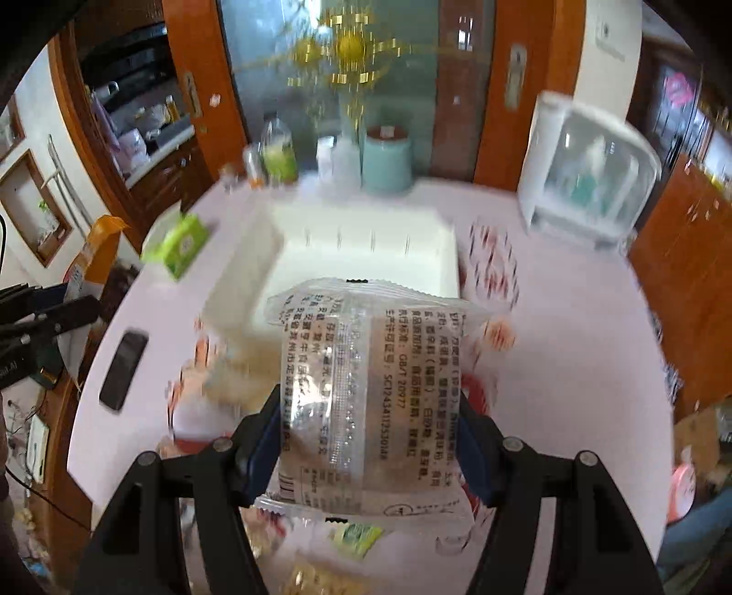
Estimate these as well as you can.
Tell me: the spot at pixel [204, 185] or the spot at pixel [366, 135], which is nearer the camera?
The spot at pixel [366, 135] is closer.

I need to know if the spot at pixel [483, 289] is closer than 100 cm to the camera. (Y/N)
Y

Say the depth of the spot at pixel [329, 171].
About 58.0 cm.

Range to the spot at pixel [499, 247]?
Around 47.2 cm.

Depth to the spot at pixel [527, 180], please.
45.9 cm from the camera.

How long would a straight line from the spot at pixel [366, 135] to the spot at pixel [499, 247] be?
That's roughly 34.9 cm.

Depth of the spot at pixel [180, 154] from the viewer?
113.0 cm or so.

